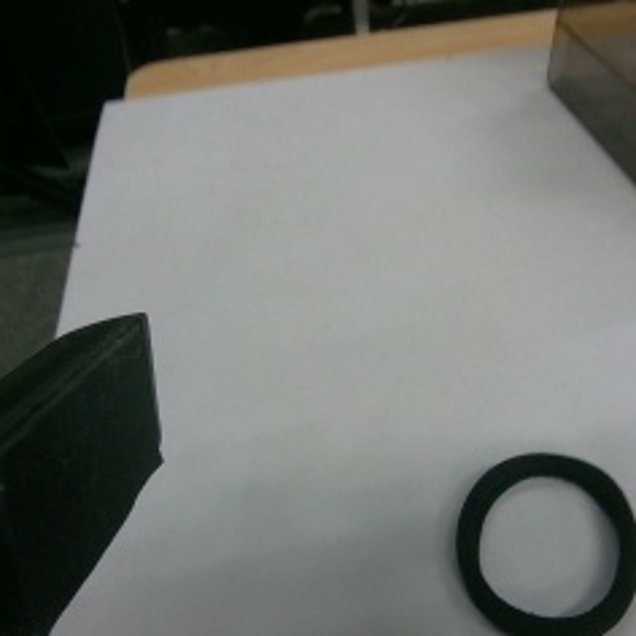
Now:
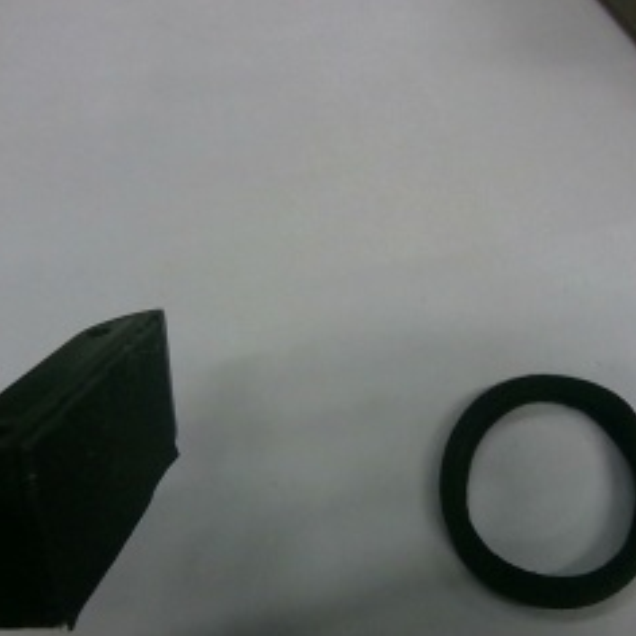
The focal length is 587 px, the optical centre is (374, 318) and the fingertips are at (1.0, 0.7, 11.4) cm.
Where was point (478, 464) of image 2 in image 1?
[488, 527]
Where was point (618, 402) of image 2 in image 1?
[607, 479]
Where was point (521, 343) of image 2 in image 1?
[524, 428]
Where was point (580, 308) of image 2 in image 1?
[577, 400]
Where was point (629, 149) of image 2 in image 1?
[621, 265]
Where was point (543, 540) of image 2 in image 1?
[543, 589]
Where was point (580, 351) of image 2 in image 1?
[576, 435]
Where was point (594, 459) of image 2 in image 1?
[586, 525]
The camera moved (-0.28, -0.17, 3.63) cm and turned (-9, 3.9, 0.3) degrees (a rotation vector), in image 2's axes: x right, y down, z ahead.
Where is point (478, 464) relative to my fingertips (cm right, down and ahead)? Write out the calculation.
Match in image 1: (488, 527)
Lens distortion: small
With the camera's turn undone = (488, 527) rotated by (9, -3.9, -0.3) degrees = (444, 426)
Parallax in y = 426 − 464 = -38 px
Pixels from centre = 426 − 318 = 108 px
Depth = (focal length × move down − pixels from centre × move ahead) / parallax = (587 × (-0.17) − 108 × 3.63) / (-38) = (-99.79 − 392.04) / (-38) = -491.83 / (-38) = 12.9 cm
Right of the camera = (x − centre x) × depth / focal length = (478 − 374) × 12.9 / 587 = 2.3 cm
Down from the camera = (y − centre y) × depth / focal length = (464 − 318) × 12.9 / 587 = 3.2 cm
From the fingertips = (right, down, depth) − fingertips = (2.3, 3.2, 12.9) − (1.0, 0.7, 11.4) = (1.3, 2.5, 1.5) cm
Between the fingers? no
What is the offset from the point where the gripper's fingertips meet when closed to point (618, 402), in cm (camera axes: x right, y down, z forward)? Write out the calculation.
Match in image 1: (607, 479)
Lens distortion: small
With the camera's turn undone = (607, 479) rotated by (9, -3.9, -0.3) degrees = (556, 380)
Parallax in x = 556 − 618 = -62 px
Pixels from centre = 556 − 374 = 182 px
Depth = (focal length × move right − pixels from centre × move ahead) / parallax = (587 × (-0.28) − 182 × 3.63) / (-62) = (-164.36 − 660.66) / (-62) = -825.02 / (-62) = 13.3 cm
Right of the camera = (x − centre x) × depth / focal length = (618 − 374) × 13.3 / 587 = 5.5 cm
Down from the camera = (y − centre y) × depth / focal length = (402 − 318) × 13.3 / 587 = 1.9 cm
From the fingertips = (right, down, depth) − fingertips = (5.5, 1.9, 13.3) − (1.0, 0.7, 11.4) = (4.5, 1.2, 1.9) cm
Between the fingers? no
